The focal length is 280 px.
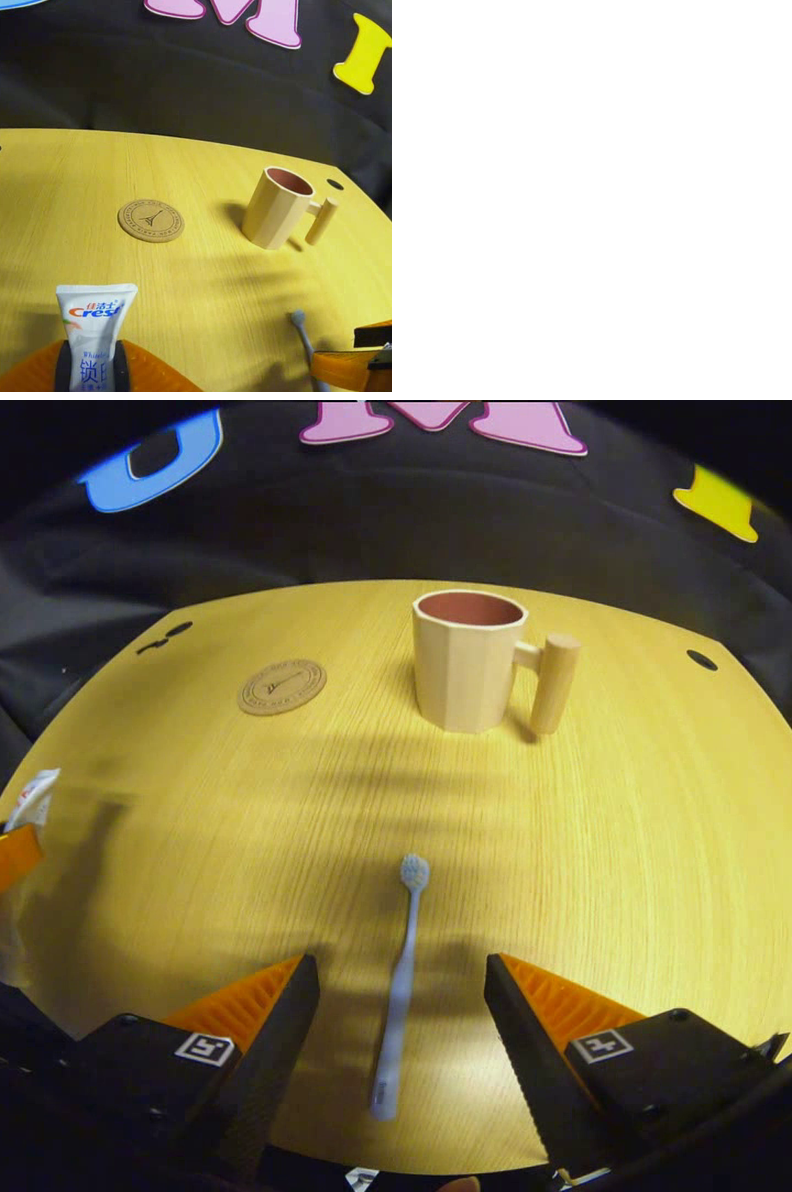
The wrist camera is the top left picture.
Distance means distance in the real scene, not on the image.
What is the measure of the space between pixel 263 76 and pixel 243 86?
5.9 cm

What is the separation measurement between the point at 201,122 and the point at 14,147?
0.42 meters

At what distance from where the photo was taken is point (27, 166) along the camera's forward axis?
40.3 centimetres

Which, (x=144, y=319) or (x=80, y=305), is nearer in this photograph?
(x=80, y=305)

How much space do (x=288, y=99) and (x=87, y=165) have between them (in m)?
0.51

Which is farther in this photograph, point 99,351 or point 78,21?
point 78,21

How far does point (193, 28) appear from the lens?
0.46m

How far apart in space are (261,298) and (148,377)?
0.24m

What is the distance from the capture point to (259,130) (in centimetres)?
67.7

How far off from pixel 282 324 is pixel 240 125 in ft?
1.70

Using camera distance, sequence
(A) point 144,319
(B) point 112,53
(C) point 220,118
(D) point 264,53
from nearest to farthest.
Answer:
(A) point 144,319 → (B) point 112,53 → (D) point 264,53 → (C) point 220,118

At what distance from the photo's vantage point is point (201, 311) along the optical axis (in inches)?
10.35

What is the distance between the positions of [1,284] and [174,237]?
21.9 cm

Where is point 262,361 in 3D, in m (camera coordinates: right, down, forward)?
(0.084, 0.179, 0.227)

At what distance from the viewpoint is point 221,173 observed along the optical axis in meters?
0.56

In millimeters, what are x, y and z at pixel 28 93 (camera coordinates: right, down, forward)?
(-328, -264, 468)

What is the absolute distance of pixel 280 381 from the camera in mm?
212

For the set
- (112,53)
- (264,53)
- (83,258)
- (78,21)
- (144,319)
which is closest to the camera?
(144,319)

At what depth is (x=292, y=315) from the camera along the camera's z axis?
11.56 inches

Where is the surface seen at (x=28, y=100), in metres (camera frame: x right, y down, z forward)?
(-0.336, -0.249, 0.482)

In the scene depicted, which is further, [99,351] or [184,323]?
[184,323]

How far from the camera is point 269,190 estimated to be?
0.36m

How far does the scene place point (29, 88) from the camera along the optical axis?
461 mm
